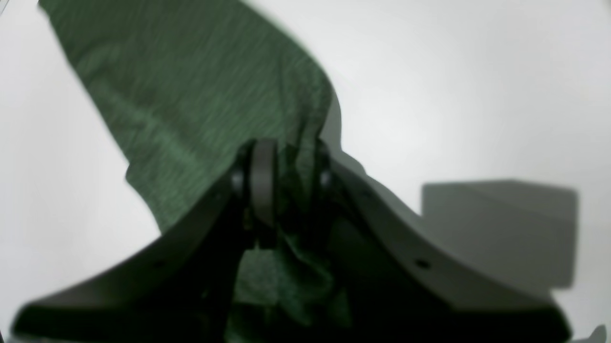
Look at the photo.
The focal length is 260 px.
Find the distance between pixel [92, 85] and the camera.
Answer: approximately 195 mm
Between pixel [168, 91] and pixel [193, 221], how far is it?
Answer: approximately 129 mm
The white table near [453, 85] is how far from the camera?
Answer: approximately 111 mm
